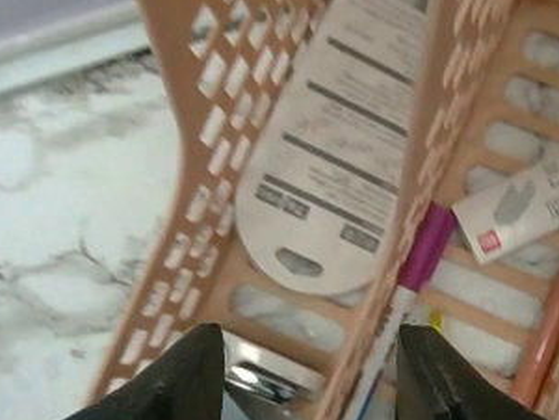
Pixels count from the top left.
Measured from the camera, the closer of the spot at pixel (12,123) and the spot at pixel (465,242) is the spot at pixel (465,242).
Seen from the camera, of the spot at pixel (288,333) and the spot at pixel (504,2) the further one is the spot at pixel (288,333).
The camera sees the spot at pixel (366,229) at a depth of 33.3 cm.
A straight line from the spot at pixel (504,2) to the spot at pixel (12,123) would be 25.6 cm long.
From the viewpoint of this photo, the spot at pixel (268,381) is 32.4 cm away.
